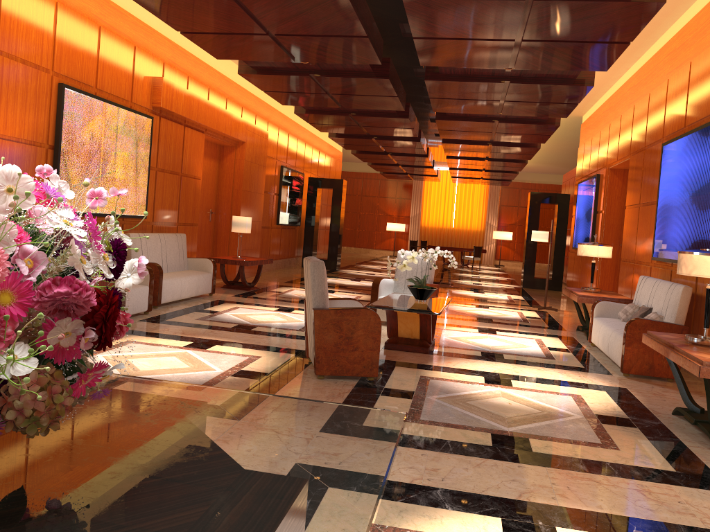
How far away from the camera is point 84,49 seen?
23.6 feet

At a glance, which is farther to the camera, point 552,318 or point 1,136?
point 552,318

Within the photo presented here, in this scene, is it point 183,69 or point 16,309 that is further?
point 183,69

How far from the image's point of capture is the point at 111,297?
1.11 metres

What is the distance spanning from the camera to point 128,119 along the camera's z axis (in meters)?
8.12

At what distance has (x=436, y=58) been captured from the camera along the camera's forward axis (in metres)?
7.15

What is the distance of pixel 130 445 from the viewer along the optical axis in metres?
1.36

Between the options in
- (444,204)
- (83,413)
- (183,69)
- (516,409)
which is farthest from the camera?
(444,204)

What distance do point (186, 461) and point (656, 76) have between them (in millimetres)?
8823

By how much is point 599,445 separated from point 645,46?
7.00 meters

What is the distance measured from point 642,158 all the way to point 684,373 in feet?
11.3

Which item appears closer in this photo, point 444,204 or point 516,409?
point 516,409

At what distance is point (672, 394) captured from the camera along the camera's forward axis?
17.8ft

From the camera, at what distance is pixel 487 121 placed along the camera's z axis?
10.9 metres

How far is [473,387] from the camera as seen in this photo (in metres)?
5.12

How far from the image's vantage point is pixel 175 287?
8.25 metres

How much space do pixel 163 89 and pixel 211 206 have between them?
3.55 m

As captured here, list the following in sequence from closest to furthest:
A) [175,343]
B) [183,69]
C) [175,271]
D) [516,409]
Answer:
[516,409], [175,343], [175,271], [183,69]

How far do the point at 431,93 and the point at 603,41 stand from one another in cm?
318

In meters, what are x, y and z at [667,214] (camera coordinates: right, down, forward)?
(3.67, -0.32, 7.22)

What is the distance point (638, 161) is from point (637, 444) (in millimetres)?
5943

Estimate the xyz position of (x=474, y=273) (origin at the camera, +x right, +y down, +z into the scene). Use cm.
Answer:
(390, 106, 2003)

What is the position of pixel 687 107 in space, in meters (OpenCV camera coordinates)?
(3.81, -1.54, 7.04)
